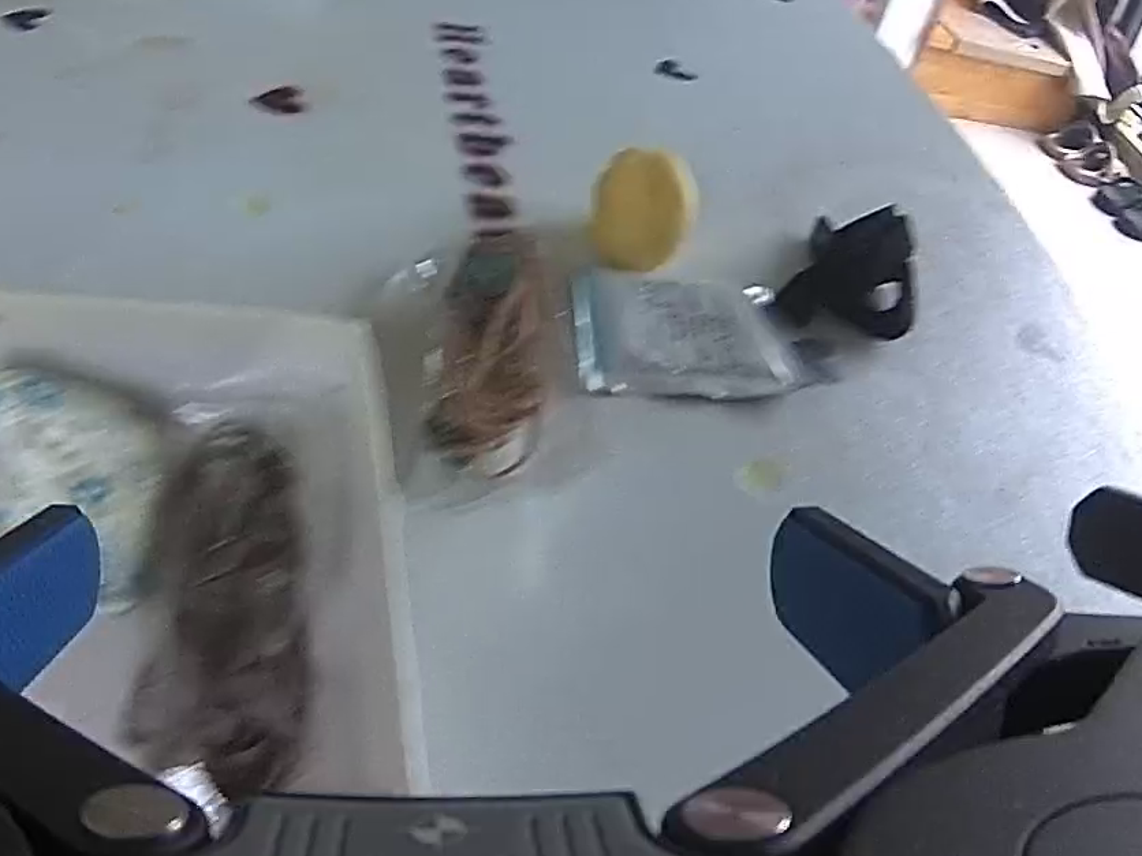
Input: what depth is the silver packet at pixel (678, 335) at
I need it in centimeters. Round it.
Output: 42
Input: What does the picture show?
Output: A robot gripper is held over a pale tabletop with packets, a round yellow item, a black item and a light tray on it, with shoes on the floor in the background.
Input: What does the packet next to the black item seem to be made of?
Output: It seems to be made of thin, clear plastic.
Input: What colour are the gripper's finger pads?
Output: Dark blue
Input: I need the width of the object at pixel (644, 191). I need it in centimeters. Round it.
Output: 5
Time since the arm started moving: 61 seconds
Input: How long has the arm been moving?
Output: 61 seconds
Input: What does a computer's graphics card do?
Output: It processes and produces the images shown on the screen.
